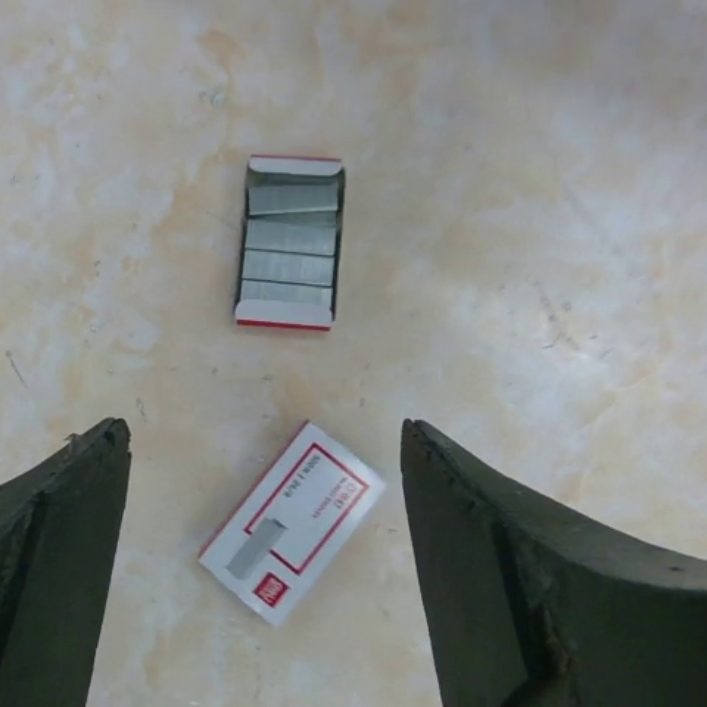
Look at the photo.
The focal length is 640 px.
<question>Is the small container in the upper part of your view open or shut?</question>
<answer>Open</answer>
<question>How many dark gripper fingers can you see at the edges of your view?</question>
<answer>Two</answer>
<question>Estimate the actual length of the card box sleeve near (292, 522). (Unit: mm) Leave out the unit.</question>
<answer>70</answer>
<question>I need the width of the card box sleeve near (292, 522). (Unit: mm) Leave out the unit.</question>
<answer>41</answer>
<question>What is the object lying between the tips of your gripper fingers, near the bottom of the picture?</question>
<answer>A white and red staple box</answer>
